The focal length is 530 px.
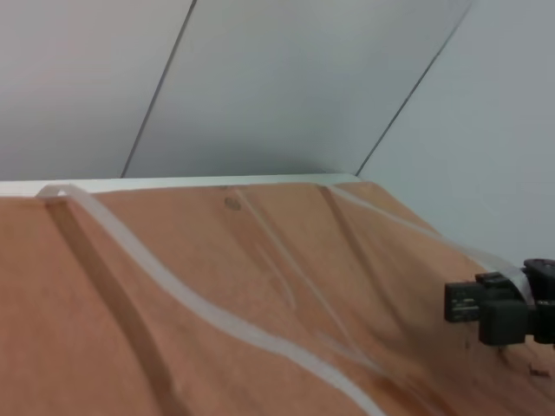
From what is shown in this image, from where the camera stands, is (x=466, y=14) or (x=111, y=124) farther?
(x=466, y=14)

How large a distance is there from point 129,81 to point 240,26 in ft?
0.451

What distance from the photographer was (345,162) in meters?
0.819

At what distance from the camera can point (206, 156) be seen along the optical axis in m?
0.692

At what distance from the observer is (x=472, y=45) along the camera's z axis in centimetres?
71.0

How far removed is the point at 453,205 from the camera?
2.483 ft

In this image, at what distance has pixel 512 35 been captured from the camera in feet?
2.226

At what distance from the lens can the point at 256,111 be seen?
680 mm

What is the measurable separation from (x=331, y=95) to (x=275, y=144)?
101 mm

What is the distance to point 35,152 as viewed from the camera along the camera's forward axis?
57.1 cm

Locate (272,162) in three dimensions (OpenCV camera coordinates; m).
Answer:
(0.002, -0.069, 0.755)

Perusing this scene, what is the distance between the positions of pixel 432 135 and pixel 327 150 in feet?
0.494

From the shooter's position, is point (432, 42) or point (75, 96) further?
point (432, 42)

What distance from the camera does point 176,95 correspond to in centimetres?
61.4

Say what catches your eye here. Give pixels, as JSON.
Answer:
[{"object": "box", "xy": [173, 303]}]

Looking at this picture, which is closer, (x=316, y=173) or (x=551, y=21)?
(x=551, y=21)

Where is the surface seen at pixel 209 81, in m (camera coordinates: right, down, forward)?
(-0.073, -0.151, 0.621)

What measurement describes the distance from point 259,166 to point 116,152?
0.210m
